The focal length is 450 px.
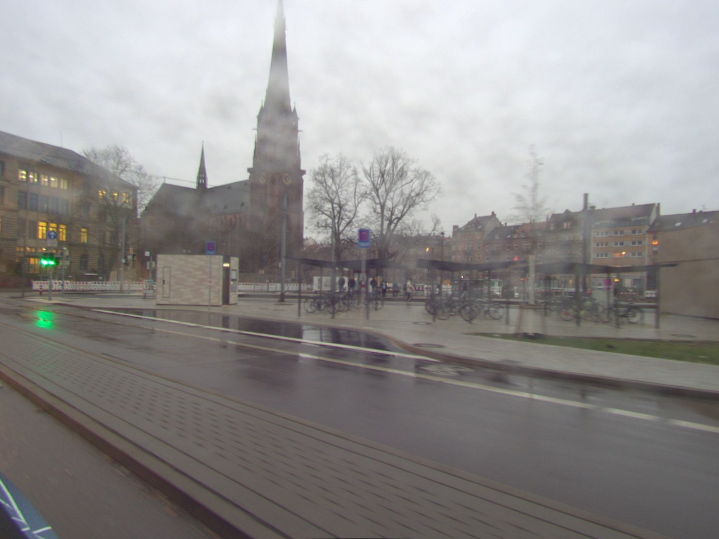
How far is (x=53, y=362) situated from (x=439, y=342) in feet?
26.2

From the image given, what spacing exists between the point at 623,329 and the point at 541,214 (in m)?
6.82

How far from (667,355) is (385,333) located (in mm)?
7180

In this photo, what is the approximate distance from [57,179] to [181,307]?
229 ft

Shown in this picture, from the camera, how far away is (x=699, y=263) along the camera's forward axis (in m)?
22.7

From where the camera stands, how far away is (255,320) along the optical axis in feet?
57.8

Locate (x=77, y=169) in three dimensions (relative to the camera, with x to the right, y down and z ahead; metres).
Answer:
(-41.12, -14.23, 65.49)

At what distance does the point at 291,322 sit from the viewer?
16558mm

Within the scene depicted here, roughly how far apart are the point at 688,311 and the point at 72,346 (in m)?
27.2

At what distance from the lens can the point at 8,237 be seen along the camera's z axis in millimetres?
69427

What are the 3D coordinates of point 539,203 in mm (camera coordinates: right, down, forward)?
(5489, -1952, 13595)

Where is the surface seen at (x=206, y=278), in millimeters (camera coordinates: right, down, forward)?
(-8472, 473, 24814)

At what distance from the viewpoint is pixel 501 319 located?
2012 centimetres

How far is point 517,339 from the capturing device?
13.2 metres

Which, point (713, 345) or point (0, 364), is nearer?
point (0, 364)

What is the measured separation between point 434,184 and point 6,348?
58.0 m

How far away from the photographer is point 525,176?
46.1ft

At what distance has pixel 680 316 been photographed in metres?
23.9

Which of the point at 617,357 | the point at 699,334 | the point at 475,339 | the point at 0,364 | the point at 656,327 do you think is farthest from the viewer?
the point at 656,327

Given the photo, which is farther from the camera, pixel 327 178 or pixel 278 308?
pixel 327 178

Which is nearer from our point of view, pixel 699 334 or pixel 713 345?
pixel 713 345

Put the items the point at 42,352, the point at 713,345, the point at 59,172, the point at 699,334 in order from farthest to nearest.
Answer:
the point at 59,172, the point at 699,334, the point at 713,345, the point at 42,352

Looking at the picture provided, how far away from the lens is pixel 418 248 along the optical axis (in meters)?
63.5
